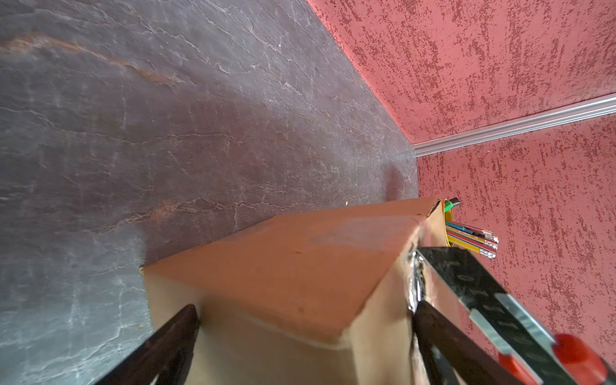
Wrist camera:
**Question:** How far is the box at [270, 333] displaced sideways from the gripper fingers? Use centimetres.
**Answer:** left: 1.0

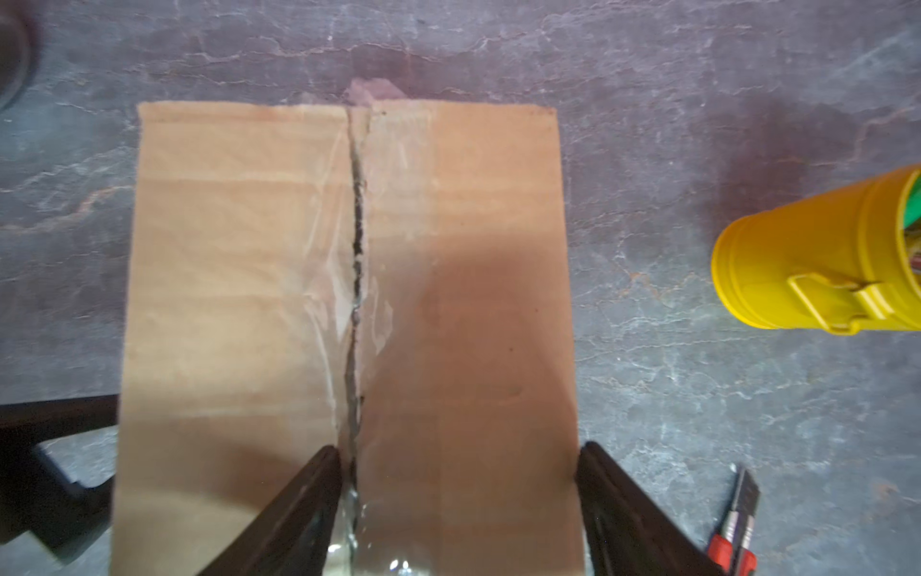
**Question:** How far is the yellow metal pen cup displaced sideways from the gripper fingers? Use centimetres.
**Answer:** right: 22.5

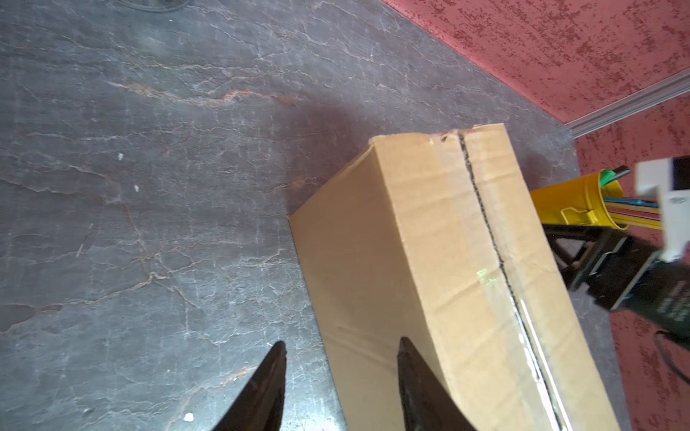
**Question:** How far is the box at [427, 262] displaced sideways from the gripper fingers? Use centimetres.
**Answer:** right: 4.4

